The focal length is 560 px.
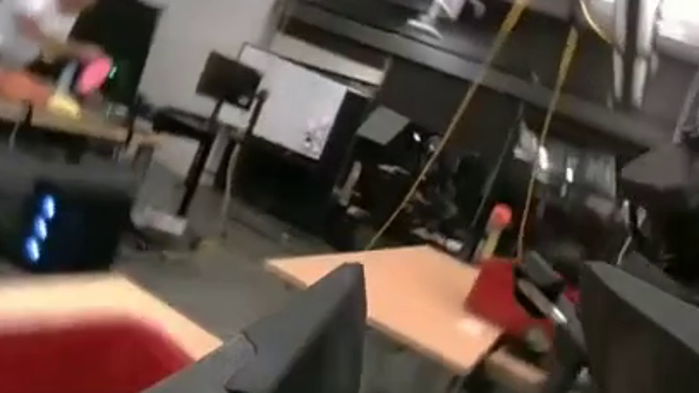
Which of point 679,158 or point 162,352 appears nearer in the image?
point 679,158

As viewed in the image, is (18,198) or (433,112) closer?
(18,198)

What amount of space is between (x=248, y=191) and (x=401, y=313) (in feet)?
9.871

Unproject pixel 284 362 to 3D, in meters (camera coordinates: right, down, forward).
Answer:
(-0.008, 0.020, 0.068)

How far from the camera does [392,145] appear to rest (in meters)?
4.103

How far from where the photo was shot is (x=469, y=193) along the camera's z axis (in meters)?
3.894

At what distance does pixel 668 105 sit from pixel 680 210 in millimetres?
3932

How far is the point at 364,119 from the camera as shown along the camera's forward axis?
4186 millimetres

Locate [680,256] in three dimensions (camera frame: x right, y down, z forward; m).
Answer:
(0.210, 0.038, 0.328)

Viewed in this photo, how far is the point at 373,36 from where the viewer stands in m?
4.563

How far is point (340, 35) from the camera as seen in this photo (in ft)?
15.323

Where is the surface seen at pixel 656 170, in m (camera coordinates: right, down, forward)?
(0.199, -0.017, 0.337)

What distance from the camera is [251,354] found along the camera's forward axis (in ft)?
0.234

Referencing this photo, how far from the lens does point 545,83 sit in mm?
3953

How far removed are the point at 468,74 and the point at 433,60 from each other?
0.308 meters

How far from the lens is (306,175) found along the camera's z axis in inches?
172.16

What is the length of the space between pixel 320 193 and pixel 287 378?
4.255m

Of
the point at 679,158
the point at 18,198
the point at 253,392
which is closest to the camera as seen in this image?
the point at 253,392

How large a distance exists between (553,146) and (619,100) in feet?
1.881

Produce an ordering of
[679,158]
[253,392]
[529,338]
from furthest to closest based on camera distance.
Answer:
[529,338] > [679,158] > [253,392]

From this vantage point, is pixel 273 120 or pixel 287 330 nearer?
pixel 287 330

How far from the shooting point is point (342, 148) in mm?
4231
